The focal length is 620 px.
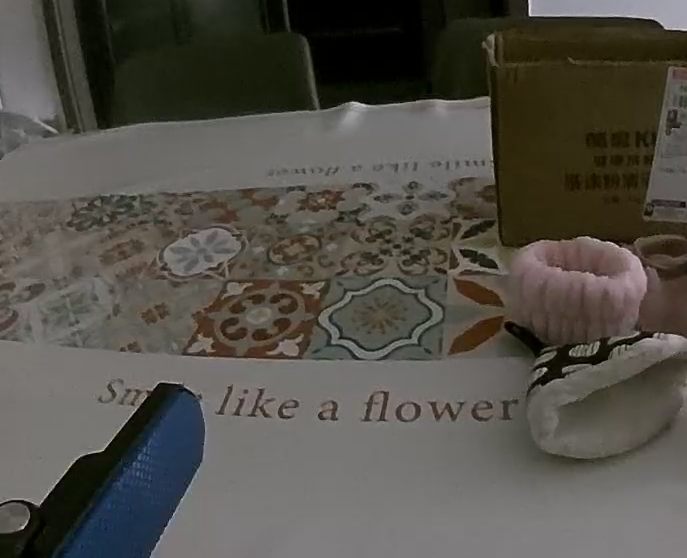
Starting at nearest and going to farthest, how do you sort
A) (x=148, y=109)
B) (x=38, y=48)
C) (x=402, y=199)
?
(x=402, y=199) → (x=148, y=109) → (x=38, y=48)

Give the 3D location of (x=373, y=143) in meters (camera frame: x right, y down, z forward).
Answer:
(0.036, -0.169, 0.756)

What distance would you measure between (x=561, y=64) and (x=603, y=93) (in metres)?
0.038

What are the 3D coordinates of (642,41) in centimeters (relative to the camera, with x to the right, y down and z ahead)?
(27.5, -22.1, 49.4)

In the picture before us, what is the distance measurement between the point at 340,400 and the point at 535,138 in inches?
9.30

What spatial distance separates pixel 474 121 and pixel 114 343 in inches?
21.28

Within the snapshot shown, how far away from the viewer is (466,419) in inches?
13.29

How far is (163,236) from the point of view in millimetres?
606

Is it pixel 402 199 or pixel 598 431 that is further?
pixel 402 199

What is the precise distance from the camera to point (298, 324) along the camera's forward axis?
445mm

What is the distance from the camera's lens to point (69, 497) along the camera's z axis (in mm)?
80

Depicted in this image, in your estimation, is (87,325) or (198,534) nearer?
(198,534)

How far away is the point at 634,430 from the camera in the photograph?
28.9 cm

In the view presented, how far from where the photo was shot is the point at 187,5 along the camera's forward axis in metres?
1.825

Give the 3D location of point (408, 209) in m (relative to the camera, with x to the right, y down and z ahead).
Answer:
(0.061, -0.066, 0.577)

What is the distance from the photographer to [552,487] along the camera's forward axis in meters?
0.285

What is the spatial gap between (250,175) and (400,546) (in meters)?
0.527

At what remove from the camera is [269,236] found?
22.58 inches

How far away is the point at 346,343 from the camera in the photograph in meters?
0.417

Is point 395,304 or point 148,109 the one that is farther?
point 148,109

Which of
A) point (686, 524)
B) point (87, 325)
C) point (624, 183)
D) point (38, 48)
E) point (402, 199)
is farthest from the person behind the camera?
point (38, 48)

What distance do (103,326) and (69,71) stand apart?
177.8 centimetres

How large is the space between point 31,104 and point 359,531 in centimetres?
217.3
